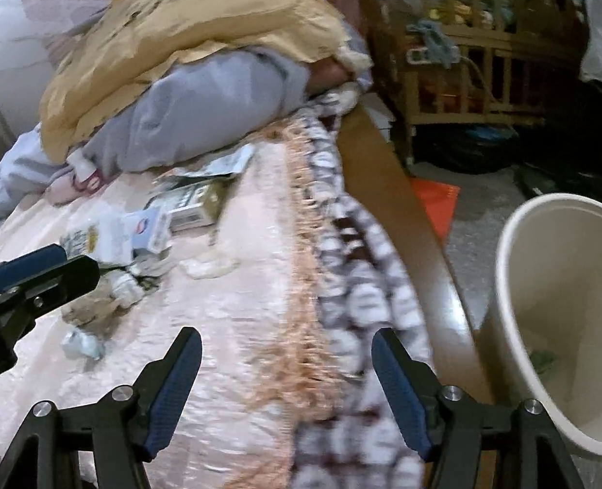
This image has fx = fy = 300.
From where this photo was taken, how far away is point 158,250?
268 mm
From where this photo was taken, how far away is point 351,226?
247 mm
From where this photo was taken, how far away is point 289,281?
221 mm
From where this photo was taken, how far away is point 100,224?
235 mm
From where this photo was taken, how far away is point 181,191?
330 mm
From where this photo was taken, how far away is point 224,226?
300 mm
